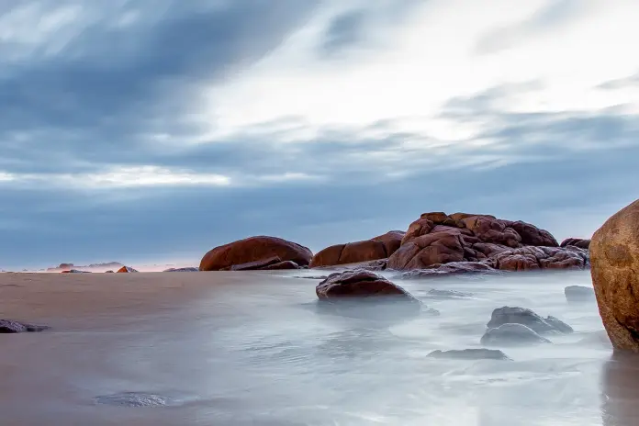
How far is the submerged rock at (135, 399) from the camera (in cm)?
293.4
